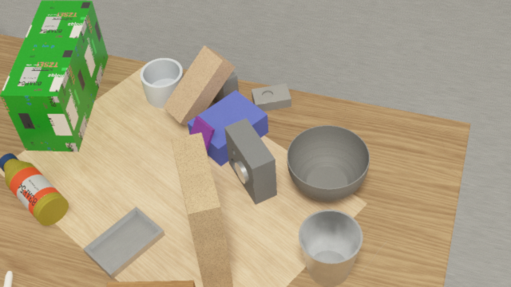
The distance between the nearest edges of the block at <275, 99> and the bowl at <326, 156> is 0.119 meters.
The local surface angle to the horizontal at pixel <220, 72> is 89 degrees.
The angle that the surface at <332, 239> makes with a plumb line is 9 degrees.
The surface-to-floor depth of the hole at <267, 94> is 0.004 meters.
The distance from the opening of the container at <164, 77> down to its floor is 0.045 meters.
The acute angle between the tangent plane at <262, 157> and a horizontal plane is 0 degrees.
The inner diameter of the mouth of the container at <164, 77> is 0.064 meters.
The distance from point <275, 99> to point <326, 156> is 0.148 meters.
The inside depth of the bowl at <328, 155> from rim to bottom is 0.066 meters.
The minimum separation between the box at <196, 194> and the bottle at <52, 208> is 0.190 meters.
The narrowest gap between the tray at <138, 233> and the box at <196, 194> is 0.039 meters.
